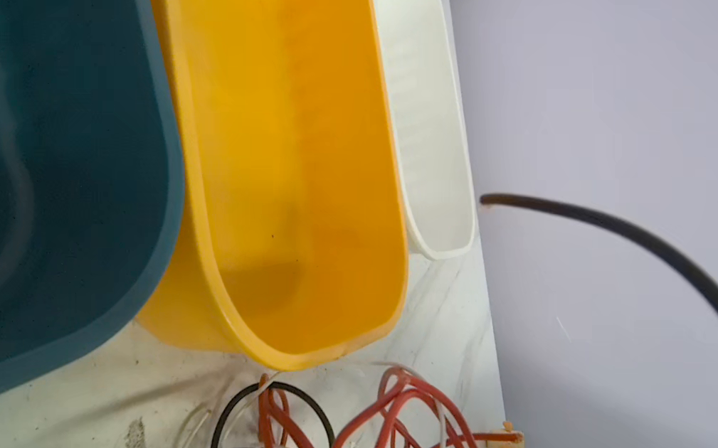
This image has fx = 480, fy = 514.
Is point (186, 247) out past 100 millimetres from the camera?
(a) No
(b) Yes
b
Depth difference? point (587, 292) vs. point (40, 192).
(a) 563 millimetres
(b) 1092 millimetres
a
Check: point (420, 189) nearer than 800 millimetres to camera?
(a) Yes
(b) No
a
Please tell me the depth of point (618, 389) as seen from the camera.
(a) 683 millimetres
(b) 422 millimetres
a
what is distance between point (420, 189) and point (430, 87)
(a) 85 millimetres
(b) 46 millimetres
a
